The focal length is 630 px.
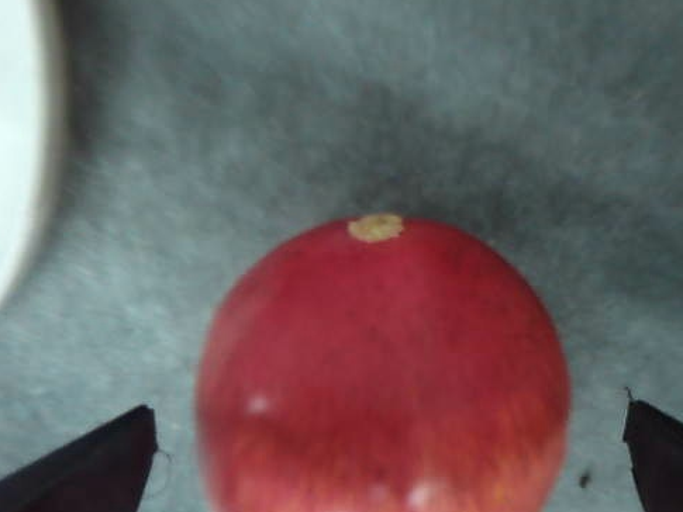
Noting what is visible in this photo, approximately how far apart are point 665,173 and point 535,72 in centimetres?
3.8

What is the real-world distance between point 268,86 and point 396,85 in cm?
3.5

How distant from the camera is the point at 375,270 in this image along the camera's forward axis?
0.114 m

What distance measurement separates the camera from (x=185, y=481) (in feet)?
0.680

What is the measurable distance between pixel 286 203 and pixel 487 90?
0.061m

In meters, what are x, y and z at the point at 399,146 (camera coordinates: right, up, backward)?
(0.015, 0.028, -0.163)

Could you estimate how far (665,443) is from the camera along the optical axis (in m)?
0.101

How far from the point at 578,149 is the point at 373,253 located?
65mm

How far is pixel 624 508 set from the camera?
16.3cm

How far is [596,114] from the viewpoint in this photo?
14.7 centimetres

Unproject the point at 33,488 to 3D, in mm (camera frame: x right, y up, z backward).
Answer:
(-43, -33, -92)

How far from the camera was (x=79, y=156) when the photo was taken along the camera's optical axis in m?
0.194

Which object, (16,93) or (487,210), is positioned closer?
(487,210)

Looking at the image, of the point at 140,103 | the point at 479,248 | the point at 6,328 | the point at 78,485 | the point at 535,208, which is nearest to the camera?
the point at 78,485

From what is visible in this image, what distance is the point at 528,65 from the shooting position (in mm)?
150

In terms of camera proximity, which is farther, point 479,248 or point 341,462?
point 479,248

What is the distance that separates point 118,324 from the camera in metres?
0.202

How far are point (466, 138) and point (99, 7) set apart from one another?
10.7 centimetres

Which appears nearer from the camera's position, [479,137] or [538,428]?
[538,428]

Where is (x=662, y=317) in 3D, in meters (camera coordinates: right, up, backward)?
(0.079, -0.015, -0.151)

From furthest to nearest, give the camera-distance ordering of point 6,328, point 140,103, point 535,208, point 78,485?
point 6,328 > point 140,103 > point 535,208 > point 78,485

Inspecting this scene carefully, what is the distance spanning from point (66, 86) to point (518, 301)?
0.139m

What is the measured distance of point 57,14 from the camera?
0.611 ft
